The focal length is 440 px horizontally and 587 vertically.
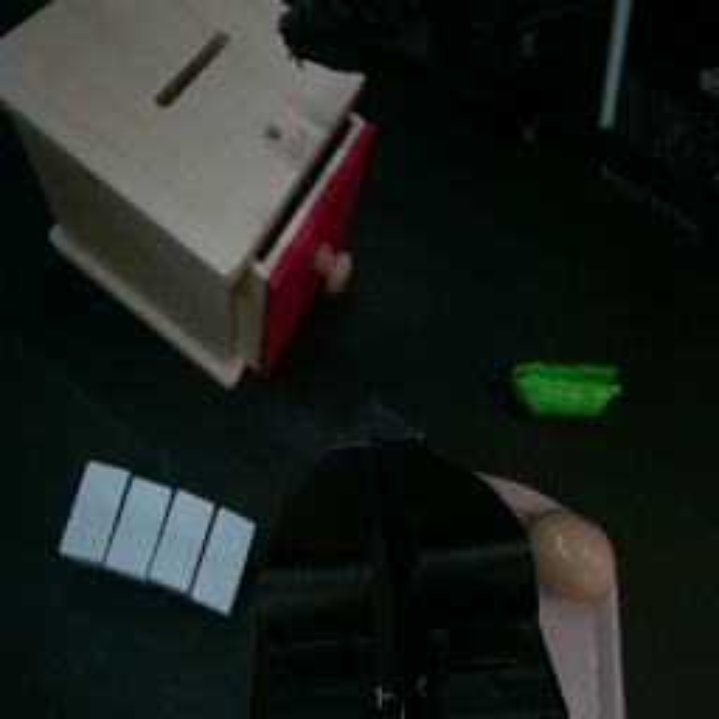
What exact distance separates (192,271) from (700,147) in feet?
2.146

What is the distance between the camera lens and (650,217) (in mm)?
496

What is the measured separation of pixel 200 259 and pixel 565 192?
0.413 metres

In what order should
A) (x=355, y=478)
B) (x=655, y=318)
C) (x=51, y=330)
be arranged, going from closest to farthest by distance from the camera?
(x=355, y=478)
(x=51, y=330)
(x=655, y=318)

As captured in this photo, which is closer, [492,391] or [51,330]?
[51,330]

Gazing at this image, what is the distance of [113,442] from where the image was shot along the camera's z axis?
27.1 centimetres

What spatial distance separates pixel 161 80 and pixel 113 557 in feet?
0.626

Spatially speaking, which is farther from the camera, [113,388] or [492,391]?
[492,391]

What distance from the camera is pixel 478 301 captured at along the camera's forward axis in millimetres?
386

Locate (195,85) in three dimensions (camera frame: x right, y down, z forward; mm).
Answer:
(-87, -114, 239)

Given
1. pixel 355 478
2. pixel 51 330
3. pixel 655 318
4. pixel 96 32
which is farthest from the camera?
pixel 655 318

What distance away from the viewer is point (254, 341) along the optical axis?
0.268 m

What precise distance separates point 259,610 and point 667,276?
0.542m

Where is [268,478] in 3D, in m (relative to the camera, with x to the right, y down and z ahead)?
(-0.056, 0.057, 0.288)

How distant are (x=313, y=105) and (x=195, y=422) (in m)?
0.167

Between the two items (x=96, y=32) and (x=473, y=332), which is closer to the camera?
(x=96, y=32)

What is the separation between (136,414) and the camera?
280 millimetres

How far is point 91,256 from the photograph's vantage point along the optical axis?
11.64 inches

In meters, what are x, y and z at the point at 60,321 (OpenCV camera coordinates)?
(-0.194, -0.021, 0.288)

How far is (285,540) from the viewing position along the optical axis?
0.256 ft

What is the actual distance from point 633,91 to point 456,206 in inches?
13.47

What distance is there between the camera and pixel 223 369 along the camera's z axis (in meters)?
0.294

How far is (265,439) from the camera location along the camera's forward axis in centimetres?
29.6
